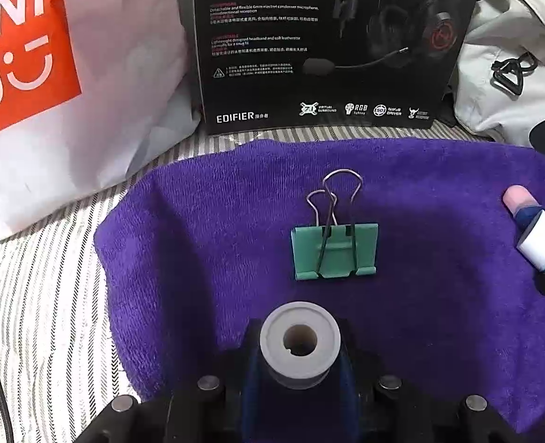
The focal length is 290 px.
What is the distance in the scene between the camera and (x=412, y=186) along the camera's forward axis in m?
0.174

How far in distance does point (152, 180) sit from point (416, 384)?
164 millimetres

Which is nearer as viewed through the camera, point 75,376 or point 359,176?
point 75,376

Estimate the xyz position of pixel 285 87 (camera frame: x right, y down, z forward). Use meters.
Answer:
(0.008, -0.100, 0.199)

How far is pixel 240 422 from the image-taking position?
2.36 inches

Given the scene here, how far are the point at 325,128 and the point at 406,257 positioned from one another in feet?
0.433

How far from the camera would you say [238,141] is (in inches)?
8.59

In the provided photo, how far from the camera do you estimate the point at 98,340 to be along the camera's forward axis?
0.124 metres

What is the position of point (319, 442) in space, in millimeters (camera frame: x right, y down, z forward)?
(18, 90, 92)

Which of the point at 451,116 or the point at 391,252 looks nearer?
the point at 391,252

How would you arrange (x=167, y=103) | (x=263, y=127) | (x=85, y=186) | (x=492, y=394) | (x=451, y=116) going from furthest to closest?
1. (x=451, y=116)
2. (x=263, y=127)
3. (x=167, y=103)
4. (x=85, y=186)
5. (x=492, y=394)

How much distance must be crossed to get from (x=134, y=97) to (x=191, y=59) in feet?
0.172

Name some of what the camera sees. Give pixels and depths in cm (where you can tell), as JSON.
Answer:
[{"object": "grey spool", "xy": [300, 344], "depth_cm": 10.2}, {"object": "white shopping bag", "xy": [35, 68]}, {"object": "purple towel", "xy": [420, 191], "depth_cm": 17.5}, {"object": "black headset box", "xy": [331, 21], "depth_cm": 16.0}, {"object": "green binder clip", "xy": [334, 250], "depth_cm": 13.4}]

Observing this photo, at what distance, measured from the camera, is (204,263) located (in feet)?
0.463

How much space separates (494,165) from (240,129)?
8.12 inches

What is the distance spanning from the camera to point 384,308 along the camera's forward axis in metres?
0.129

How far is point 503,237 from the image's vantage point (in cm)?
15.7

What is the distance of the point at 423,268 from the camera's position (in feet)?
0.469
